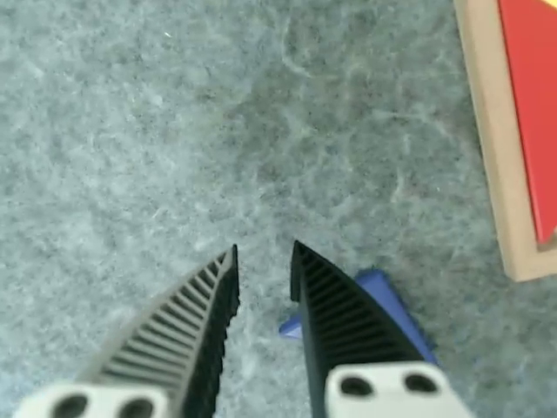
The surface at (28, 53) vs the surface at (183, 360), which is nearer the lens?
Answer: the surface at (183, 360)
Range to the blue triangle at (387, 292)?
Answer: 152 mm
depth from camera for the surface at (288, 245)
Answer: 158 mm
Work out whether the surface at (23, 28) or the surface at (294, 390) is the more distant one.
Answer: the surface at (294, 390)
